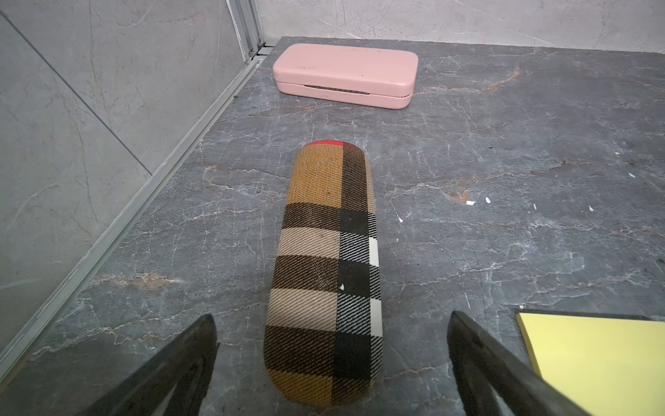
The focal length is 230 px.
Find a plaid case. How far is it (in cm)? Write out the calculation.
Position in the image: (324, 274)
Endpoints: (274, 271), (379, 276)
Size in pixels = √((379 - 274)² + (276 - 271)²) = 105 px
Actual size ≈ 5.7 cm
Depth = focal length × actual size / size in pixels = 230 × 5.7 / 105 = 12.5 cm
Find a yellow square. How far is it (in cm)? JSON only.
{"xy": [593, 360], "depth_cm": 11.9}
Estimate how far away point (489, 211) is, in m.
0.18
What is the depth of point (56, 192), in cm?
20.4
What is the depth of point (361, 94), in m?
0.26
